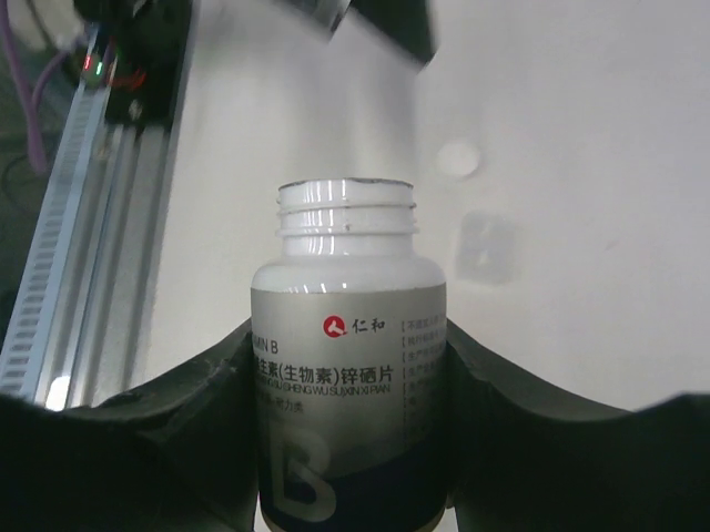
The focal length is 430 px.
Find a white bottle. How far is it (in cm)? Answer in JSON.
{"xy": [348, 309], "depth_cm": 9.1}
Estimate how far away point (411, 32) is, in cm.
26.7
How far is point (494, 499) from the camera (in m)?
0.076
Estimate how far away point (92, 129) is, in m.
0.453
